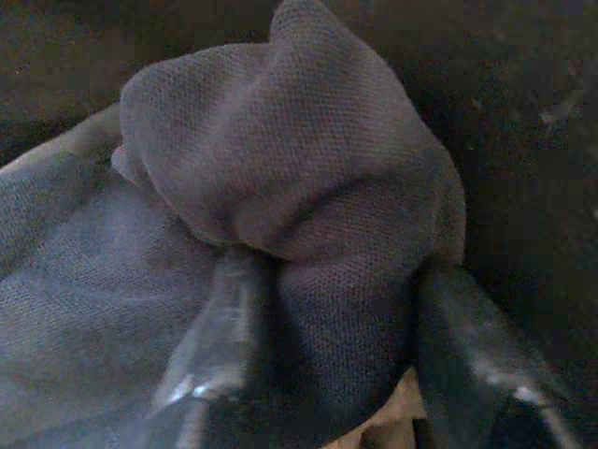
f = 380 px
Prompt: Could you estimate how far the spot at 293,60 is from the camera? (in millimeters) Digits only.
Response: 65

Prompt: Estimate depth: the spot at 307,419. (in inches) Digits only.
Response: 3.1

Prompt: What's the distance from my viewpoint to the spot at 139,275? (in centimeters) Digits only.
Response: 9.3

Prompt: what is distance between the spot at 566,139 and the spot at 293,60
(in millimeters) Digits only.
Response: 54

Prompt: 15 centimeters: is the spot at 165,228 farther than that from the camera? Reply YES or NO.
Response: NO

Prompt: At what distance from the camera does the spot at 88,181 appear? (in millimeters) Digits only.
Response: 107

